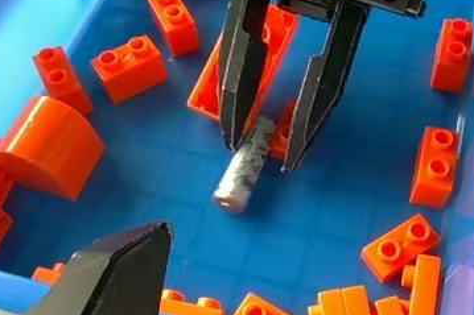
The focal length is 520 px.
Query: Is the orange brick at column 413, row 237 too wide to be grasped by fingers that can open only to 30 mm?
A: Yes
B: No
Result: B
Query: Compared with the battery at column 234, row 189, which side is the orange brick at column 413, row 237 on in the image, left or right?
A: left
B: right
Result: B
